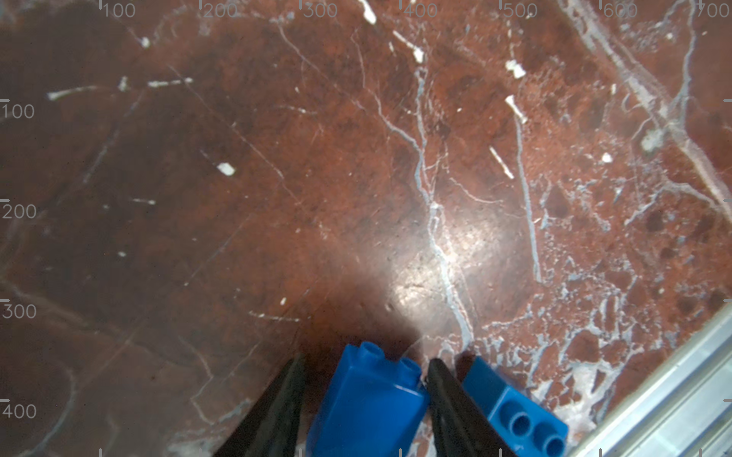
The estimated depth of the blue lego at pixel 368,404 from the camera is 8.7 centimetres.
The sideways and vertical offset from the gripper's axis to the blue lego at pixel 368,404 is 0.2 centimetres to the right and 0.1 centimetres down.
